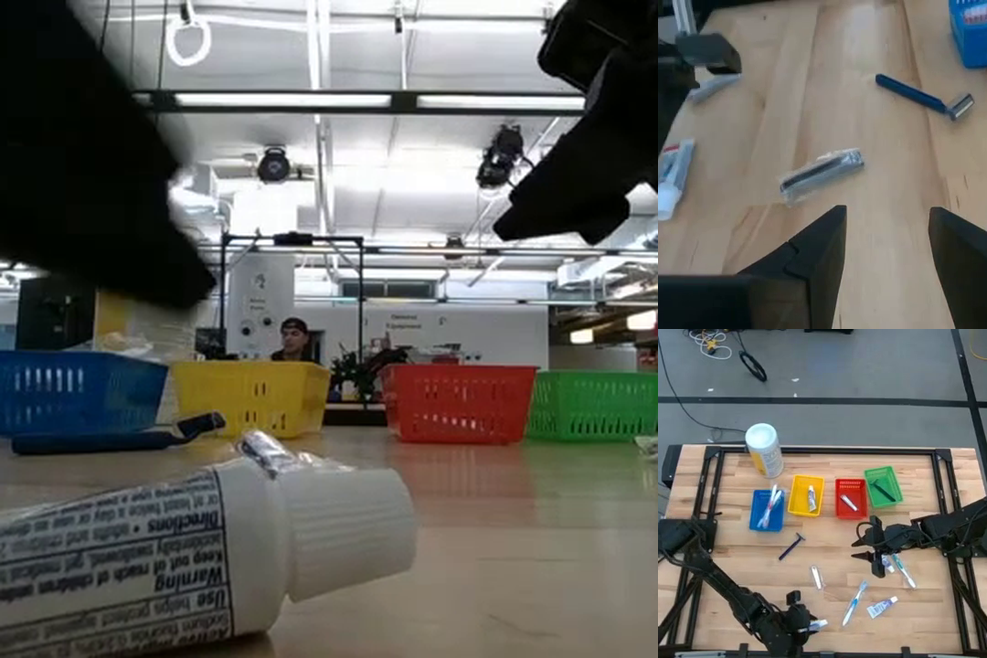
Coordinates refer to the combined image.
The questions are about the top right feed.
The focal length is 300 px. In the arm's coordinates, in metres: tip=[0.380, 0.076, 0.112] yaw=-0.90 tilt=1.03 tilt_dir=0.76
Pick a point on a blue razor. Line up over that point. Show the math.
Blue razor: at (923, 96)
Where the gripper would land: (904, 302)
Error right in the picture: about 0.034 m
Error up in the picture: about 0.199 m
Picture right, in the arm's axes = (cos(yaw), sin(yaw)) = (cos(-0.90), sin(-0.90)) = (0.622, -0.783)
Picture up, in the arm's axes = (-sin(yaw), cos(yaw)) = (0.783, 0.622)
Move = error right * picture right + error up * picture up = 0.034 * (0.622, -0.783) + 0.199 * (0.783, 0.622) = (0.177, 0.097) m
Target = tip + move = (0.380, 0.076) + (0.177, 0.097) = (0.557, 0.173) m
Length of the move = sqrt(0.177^2 + 0.097^2) = 0.202 m
Lined up before the move (within 0.02 m)? 0.202 >= 0.02, so no
